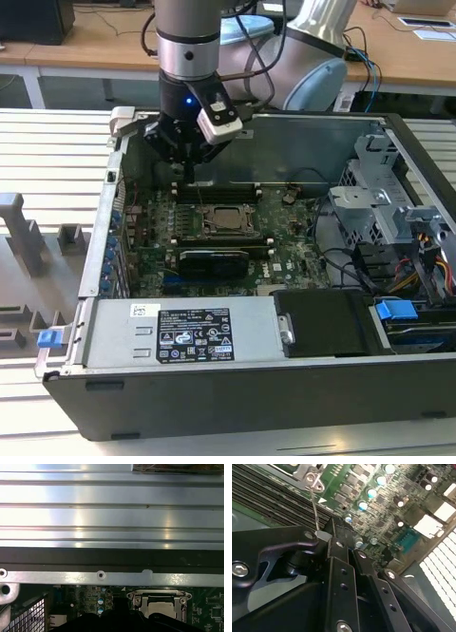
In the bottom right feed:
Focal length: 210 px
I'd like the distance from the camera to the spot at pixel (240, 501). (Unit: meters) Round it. around 0.19 m
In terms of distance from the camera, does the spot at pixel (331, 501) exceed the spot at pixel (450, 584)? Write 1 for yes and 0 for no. 1
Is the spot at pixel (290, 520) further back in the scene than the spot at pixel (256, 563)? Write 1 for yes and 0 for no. 1
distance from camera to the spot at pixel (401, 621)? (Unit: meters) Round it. around 0.08 m
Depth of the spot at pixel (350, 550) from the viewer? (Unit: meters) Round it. around 0.13 m
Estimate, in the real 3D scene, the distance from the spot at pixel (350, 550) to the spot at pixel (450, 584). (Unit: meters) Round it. around 0.09 m
